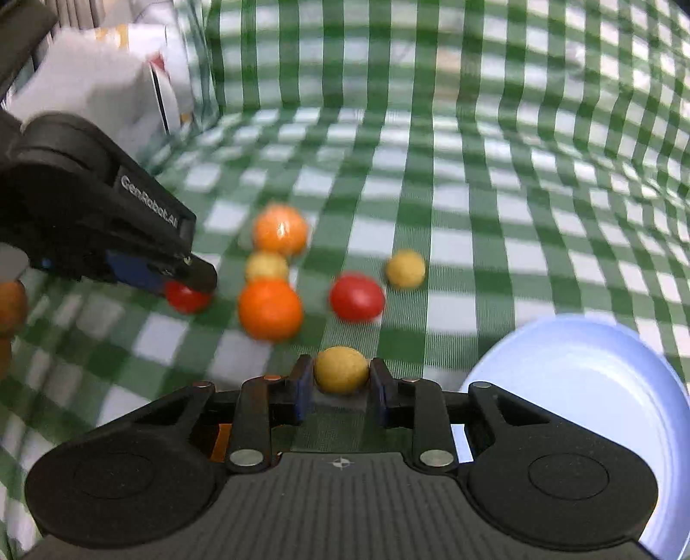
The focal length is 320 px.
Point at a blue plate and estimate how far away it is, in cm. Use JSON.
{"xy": [585, 370], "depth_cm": 15.3}
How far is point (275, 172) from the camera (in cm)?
29.2
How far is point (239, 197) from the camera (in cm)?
27.1
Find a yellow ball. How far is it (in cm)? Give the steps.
Pixel: (341, 370)
Edges: (341, 346), (341, 393)
Size in pixels = 393 - 346 = 47 px
Real size ~ 2.1 cm
Depth = focal length * real size / size in pixels = 320 * 2.1 / 47 = 14.3 cm
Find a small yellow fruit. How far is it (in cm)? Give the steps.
Pixel: (262, 265)
Edges: (245, 267), (287, 265)
Size in pixels = sqrt((287 - 245)**2 + (267 - 265)**2) = 42 px
Real size ~ 2.7 cm
Depth = focal length * real size / size in pixels = 320 * 2.7 / 42 = 20.6 cm
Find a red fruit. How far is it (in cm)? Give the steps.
Pixel: (358, 300)
Edges: (329, 297), (384, 297)
Size in pixels = 384 - 329 = 55 px
Real size ~ 3.3 cm
Depth = focal length * real size / size in pixels = 320 * 3.3 / 55 = 19.2 cm
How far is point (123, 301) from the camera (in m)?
0.20
